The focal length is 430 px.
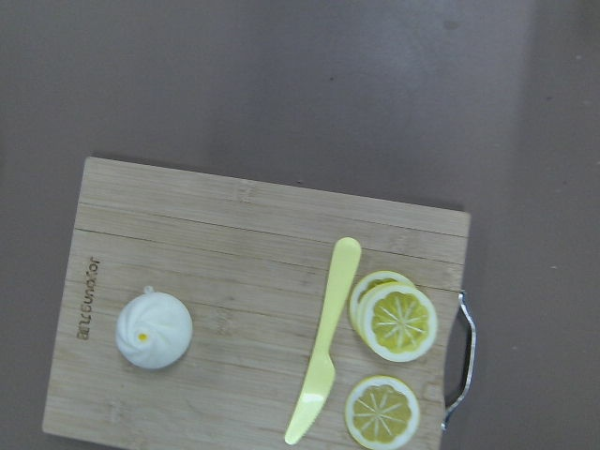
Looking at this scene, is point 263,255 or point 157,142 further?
point 157,142

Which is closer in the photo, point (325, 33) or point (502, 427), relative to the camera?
point (502, 427)

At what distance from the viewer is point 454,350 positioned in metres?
0.35

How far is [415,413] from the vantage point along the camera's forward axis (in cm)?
34.5

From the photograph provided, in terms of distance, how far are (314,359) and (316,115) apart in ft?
0.68

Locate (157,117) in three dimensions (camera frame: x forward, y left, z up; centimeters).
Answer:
(39.1, 13.0, 9.6)

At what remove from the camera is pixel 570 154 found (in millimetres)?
355

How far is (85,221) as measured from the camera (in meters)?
0.38

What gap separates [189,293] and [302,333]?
10.1 centimetres

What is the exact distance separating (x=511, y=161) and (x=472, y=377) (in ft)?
0.59

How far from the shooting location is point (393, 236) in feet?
1.17

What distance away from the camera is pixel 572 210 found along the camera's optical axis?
0.35m

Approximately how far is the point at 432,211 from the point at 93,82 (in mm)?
323

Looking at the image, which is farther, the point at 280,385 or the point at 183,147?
the point at 183,147

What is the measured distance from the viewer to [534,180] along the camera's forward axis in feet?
1.17

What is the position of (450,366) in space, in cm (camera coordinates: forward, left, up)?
(35.1, -12.1, -11.6)

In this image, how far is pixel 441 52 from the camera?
37.2 cm

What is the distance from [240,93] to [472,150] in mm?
206

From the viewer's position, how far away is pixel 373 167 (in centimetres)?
37.2

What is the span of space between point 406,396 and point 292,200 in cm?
18.3

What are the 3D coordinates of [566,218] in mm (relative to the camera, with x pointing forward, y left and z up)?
(352, -216, 4)
